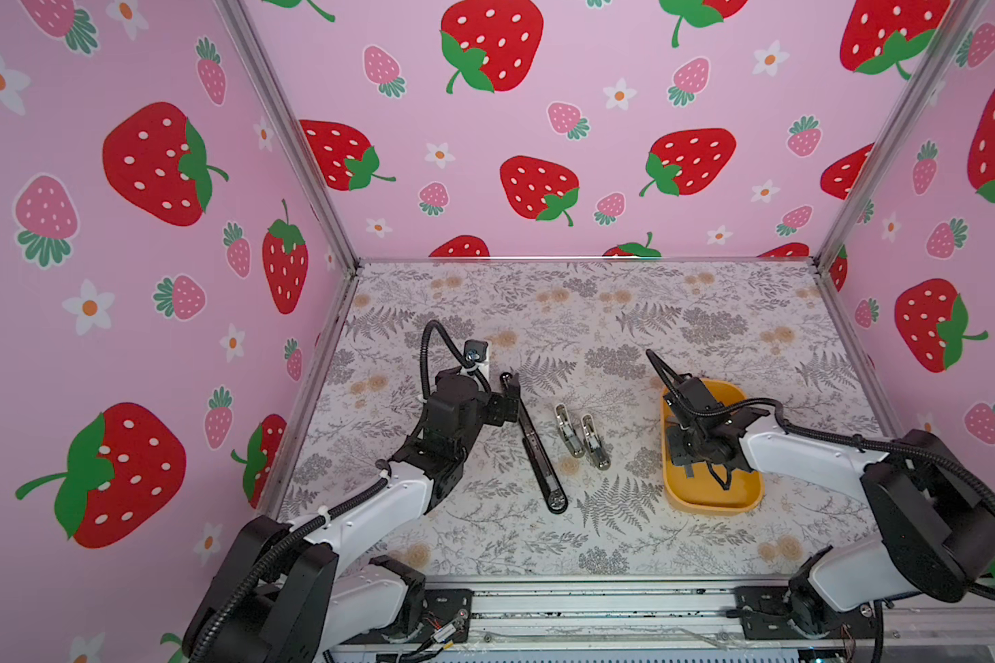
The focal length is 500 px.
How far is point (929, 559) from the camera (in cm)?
44.7
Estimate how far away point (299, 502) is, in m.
0.868
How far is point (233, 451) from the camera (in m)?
0.836
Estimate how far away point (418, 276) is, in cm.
121.6
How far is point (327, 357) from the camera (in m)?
1.100
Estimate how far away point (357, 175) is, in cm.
107.8
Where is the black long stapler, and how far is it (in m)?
(556, 502), 0.851 m
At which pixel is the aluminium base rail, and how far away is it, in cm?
(671, 633), 74.3 cm
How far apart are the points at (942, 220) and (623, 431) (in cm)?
68.8
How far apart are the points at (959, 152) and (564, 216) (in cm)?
74.7
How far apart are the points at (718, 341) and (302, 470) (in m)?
0.867
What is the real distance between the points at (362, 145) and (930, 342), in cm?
116.6
